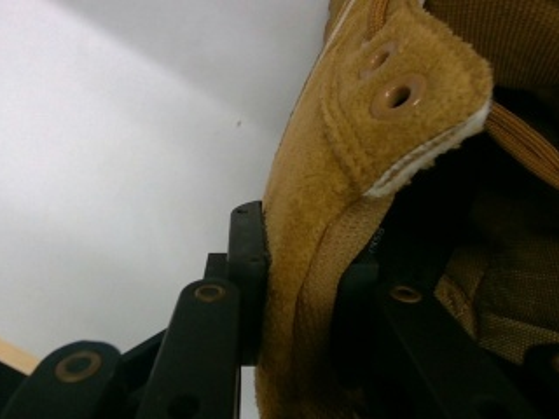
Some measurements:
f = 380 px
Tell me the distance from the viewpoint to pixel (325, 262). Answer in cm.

7.4 centimeters

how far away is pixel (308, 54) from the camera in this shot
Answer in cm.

20.5 centimeters

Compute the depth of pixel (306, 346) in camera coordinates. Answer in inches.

3.1 inches

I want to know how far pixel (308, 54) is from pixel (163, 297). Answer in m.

0.156 meters

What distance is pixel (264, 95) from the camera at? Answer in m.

0.204 meters

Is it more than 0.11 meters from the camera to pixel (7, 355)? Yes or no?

yes

